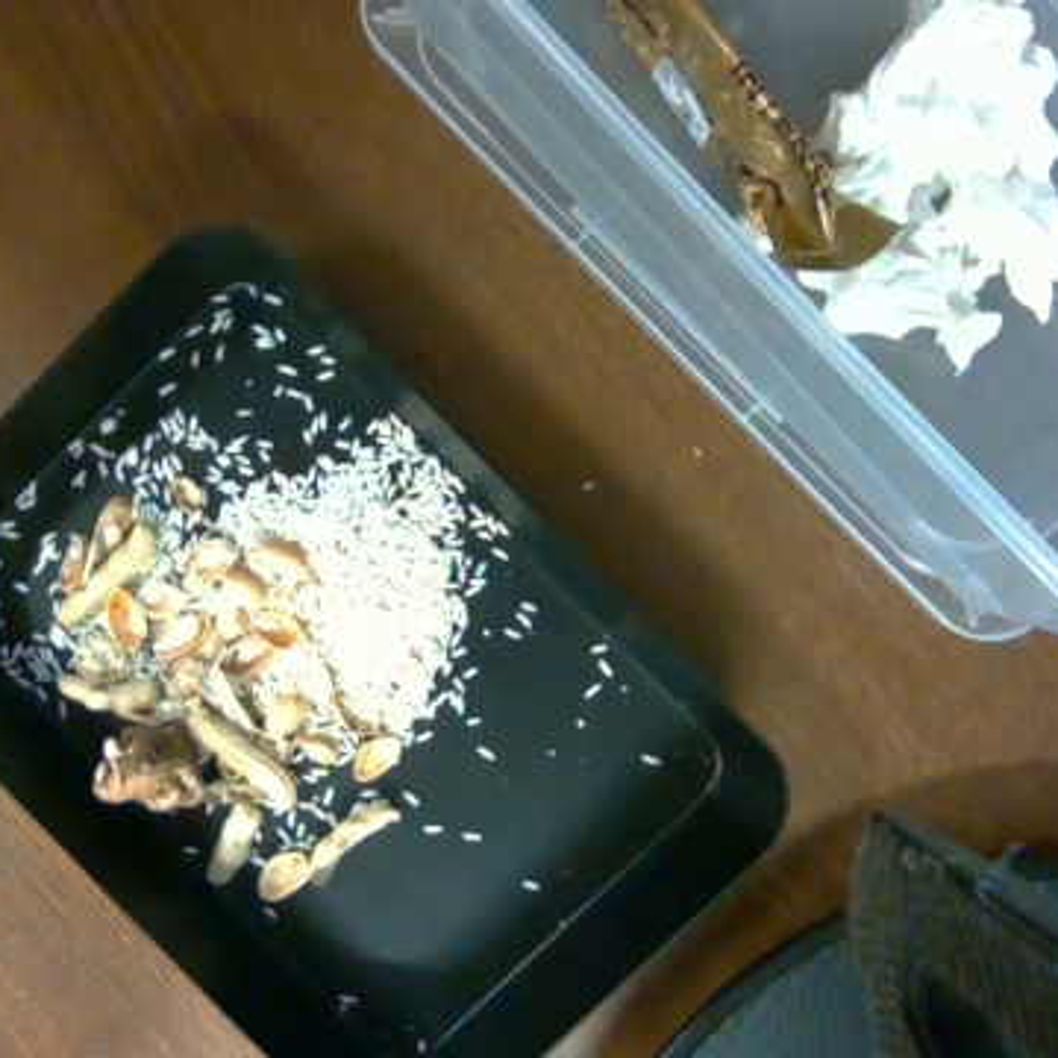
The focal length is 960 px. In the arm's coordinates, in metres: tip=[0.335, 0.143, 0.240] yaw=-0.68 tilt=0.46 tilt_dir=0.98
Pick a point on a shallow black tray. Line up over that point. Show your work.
Shallow black tray: pixel (480, 959)
Where the gripper would land: (422, 632)
Offset right in the image ≈ 0.022 m
Offset up in the image ≈ -0.117 m
Image right, in the arm's axes = (cos(yaw), sin(yaw)) = (cos(-0.68), sin(-0.68)) = (0.778, -0.629)
Image up, in the arm's axes = (-sin(yaw), cos(yaw)) = (0.629, 0.778)
Move = offset right × image right + offset up × image up = 0.022 × (0.778, -0.629) + (-0.117) × (0.629, 0.778) = (-0.056, -0.105) m
New position = tip + move = (0.335, 0.143) + (-0.056, -0.105) = (0.279, 0.038) m
Distance to move = √((-0.056)² + (-0.105)²) = 0.119 m
Lined up to begin with (within 0.02 m)? 0.119 ≥ 0.02, so no
